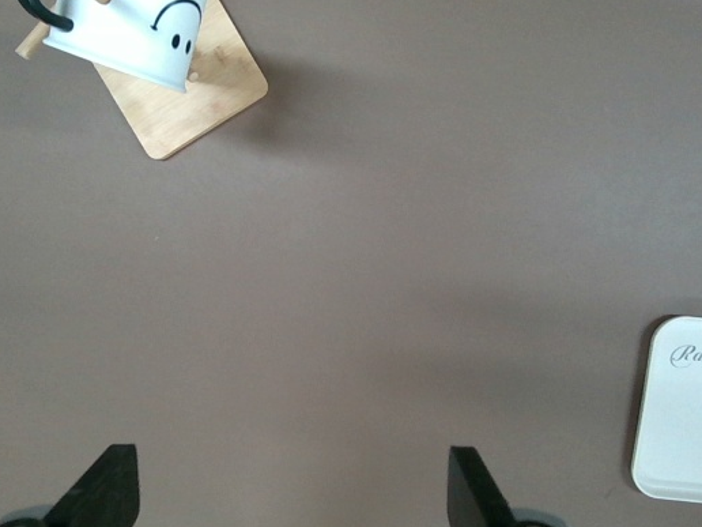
From the lens, pixel x=546, y=11 is about 59.3 centimeters away.
The range from the camera to pixel x=671, y=484 is 63.7 centimeters.
Pixel x=291, y=456 has a depth from the camera of 64.1 centimeters.
From where the picture was taken, pixel x=565, y=203 is about 61.2 centimeters away.
The image puts pixel x=630, y=262 at a depth of 61.8 centimeters.
